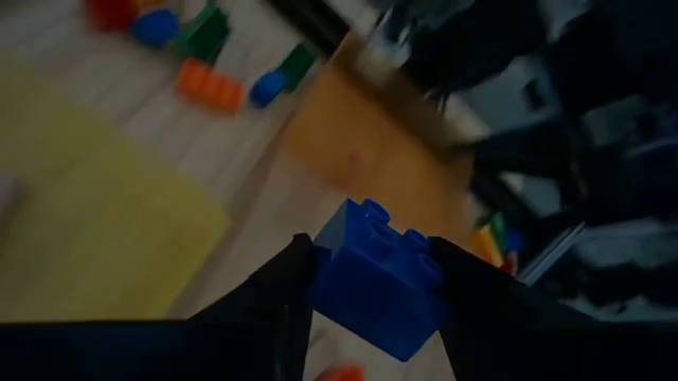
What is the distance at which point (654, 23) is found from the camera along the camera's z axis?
18.0 cm

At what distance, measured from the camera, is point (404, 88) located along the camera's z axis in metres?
0.492

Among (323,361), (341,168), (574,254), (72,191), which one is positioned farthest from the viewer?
(574,254)

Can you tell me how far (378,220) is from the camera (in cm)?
10.0

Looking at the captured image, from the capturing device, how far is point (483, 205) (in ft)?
1.961

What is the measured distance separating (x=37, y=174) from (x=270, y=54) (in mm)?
279

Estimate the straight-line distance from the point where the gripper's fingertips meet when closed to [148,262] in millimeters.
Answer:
248

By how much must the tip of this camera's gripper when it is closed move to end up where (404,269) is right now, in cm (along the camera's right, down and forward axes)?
(0.6, 0.0, -2.2)

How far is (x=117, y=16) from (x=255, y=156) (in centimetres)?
18.2

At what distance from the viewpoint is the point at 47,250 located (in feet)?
0.819

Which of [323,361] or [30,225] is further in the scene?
[323,361]

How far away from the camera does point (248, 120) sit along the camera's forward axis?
0.386 m

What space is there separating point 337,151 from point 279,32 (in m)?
0.180

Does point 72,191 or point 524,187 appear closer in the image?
point 72,191

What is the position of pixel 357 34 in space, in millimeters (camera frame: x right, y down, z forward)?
(21, -209, 448)

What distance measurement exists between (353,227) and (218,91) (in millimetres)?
313

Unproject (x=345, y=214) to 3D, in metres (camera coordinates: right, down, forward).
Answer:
(0.001, 0.006, 0.098)

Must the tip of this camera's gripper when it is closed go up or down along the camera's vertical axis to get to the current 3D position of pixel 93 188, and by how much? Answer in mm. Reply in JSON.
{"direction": "up", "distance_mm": 23}

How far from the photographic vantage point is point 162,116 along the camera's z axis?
33.1 cm

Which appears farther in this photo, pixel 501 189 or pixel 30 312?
pixel 501 189

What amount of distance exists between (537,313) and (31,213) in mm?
326

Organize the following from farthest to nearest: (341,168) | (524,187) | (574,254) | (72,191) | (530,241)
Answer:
(574,254)
(524,187)
(530,241)
(341,168)
(72,191)

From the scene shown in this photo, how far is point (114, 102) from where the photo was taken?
1.019ft

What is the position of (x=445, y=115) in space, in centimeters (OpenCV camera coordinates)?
(15.5, -11.6, 51.0)

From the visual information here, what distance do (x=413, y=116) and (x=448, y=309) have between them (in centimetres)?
46.8

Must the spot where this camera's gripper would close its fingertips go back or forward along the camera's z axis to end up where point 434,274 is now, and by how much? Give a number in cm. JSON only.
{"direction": "back", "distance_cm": 2.3}

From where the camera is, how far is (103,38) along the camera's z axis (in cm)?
32.2
